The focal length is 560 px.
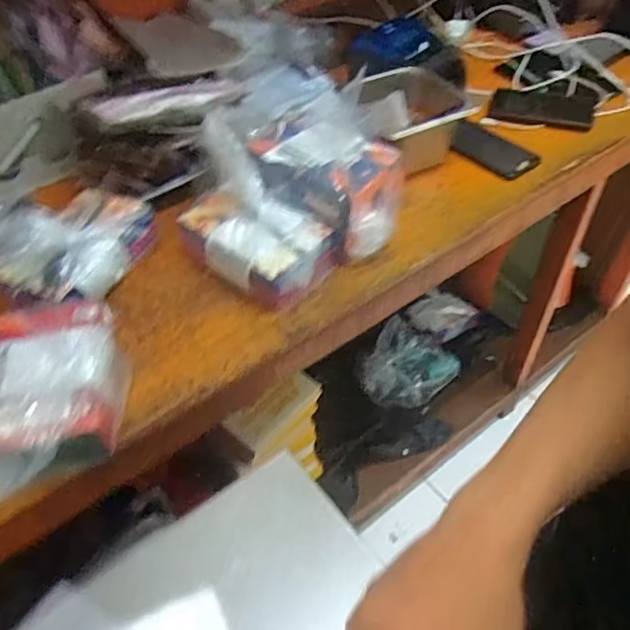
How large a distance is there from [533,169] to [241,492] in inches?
26.20

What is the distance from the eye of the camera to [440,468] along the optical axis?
4.571 ft

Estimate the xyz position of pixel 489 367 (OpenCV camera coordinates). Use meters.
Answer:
(0.477, 0.144, 1.536)

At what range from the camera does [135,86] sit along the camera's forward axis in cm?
93.0

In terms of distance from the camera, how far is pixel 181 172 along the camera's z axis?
2.769ft

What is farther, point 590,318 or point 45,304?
point 590,318

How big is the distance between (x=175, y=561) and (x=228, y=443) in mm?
528

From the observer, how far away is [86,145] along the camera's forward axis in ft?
2.988

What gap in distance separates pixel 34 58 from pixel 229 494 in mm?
755

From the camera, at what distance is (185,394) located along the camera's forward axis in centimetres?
62.2

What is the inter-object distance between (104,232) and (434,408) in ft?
3.123

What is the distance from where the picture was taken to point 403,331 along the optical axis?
1.385 m

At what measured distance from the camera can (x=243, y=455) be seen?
101.3 centimetres

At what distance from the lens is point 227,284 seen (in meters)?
0.730

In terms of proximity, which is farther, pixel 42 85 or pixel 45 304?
pixel 42 85

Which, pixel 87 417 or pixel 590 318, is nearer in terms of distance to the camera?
pixel 87 417

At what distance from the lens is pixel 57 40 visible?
0.895 m

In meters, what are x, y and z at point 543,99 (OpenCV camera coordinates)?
(0.403, -0.380, 0.992)

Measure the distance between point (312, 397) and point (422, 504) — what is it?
0.507 metres

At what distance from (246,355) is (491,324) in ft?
3.470

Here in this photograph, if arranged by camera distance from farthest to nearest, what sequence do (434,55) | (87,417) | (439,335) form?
(439,335) → (434,55) → (87,417)

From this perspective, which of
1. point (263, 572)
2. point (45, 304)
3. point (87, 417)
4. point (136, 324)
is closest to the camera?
point (263, 572)

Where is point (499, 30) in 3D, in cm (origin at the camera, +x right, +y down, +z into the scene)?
(38.1, -58.6, 115.8)
